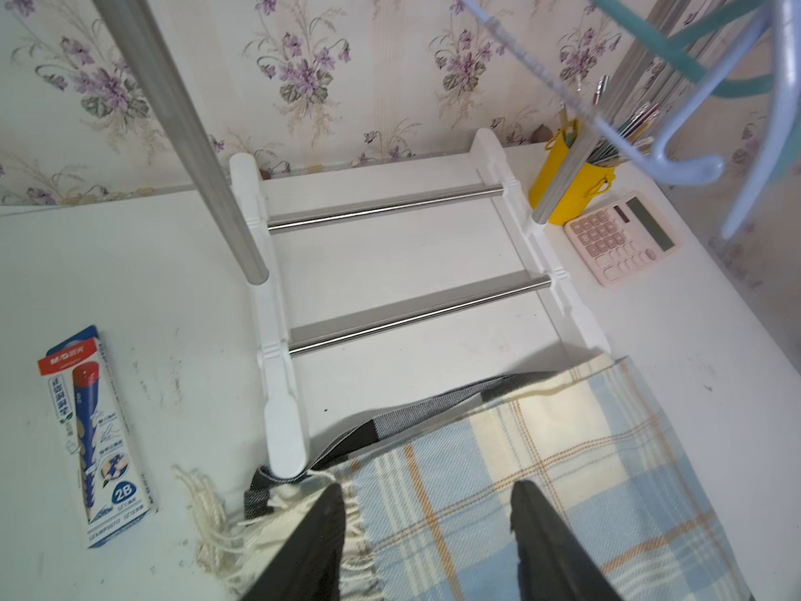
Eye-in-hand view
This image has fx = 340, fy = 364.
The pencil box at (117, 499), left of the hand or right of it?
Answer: Left
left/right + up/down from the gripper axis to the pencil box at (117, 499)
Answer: Left: 28.0 centimeters and down: 19.5 centimeters
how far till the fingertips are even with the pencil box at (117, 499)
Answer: 13.5 centimeters
